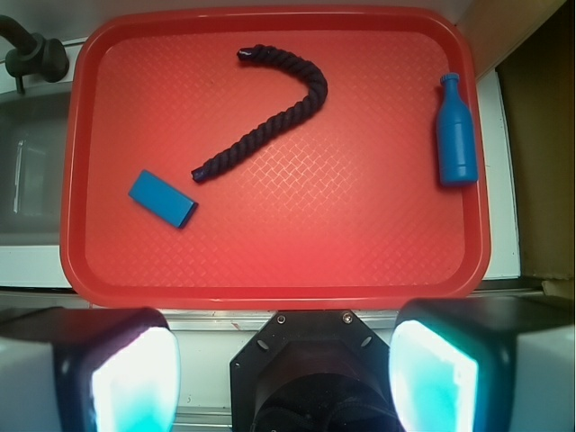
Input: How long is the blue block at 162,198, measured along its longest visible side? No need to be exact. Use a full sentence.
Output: The maximum extent of the blue block at 162,198 is roughly 65 millimeters.
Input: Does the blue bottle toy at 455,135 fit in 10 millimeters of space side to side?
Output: No.
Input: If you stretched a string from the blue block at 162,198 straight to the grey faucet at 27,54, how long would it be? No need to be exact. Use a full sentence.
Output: The blue block at 162,198 and the grey faucet at 27,54 are 224 millimeters apart.
